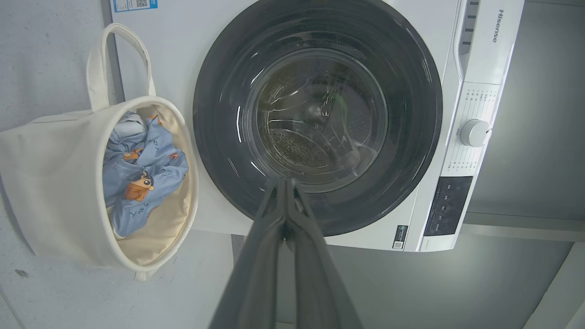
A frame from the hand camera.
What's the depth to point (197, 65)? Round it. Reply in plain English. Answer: Point (197, 65) has a depth from the camera of 0.48m.
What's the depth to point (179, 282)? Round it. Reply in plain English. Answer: Point (179, 282) has a depth from the camera of 0.87m.
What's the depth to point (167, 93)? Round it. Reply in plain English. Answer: Point (167, 93) has a depth from the camera of 0.50m.
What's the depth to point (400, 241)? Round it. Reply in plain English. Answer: Point (400, 241) has a depth from the camera of 0.57m.
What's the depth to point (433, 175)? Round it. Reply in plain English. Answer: Point (433, 175) has a depth from the camera of 0.48m.
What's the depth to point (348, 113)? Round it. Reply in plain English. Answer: Point (348, 113) has a depth from the camera of 0.50m.
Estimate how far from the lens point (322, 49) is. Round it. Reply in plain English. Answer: From the viewpoint of this photo, point (322, 49) is 0.45m away.
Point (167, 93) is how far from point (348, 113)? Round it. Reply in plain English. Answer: Taking depth into account, point (348, 113) and point (167, 93) are 0.41m apart.
